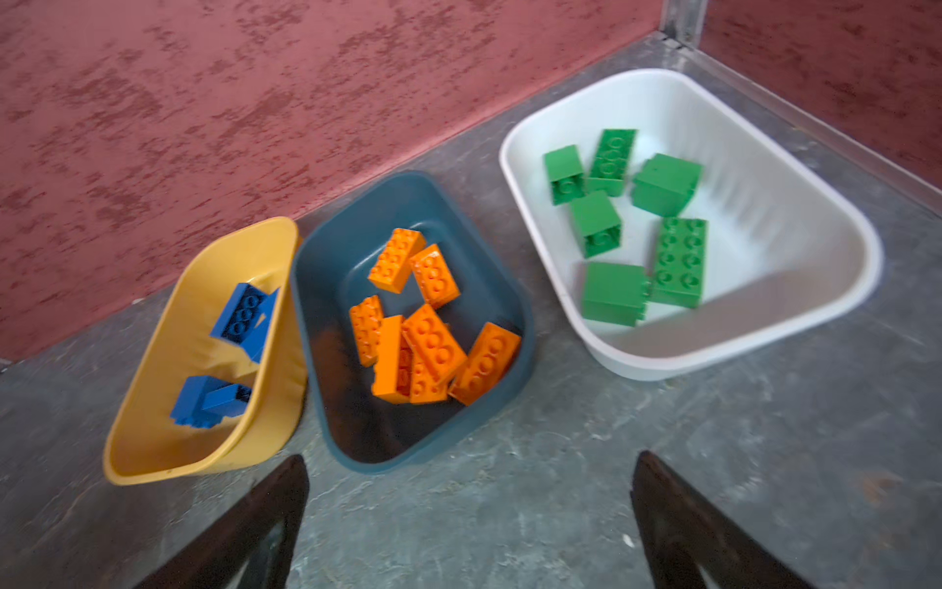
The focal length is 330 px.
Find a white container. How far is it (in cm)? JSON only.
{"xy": [793, 246], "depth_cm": 22.0}
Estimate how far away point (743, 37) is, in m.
0.386
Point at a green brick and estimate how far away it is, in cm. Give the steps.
Position in the image: (682, 240)
Endpoints: (675, 305), (684, 219)
Size in the image = sqrt((684 - 675)^2 + (305 - 219)^2) = 86 px
True size: about 6.6 cm
Distance from the camera = focal length * true size / size in the image = 330 * 6.6 / 86 = 25.3 cm
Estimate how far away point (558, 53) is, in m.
0.443
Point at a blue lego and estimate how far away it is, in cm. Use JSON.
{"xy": [243, 322], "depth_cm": 38.7}
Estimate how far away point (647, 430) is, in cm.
22.0
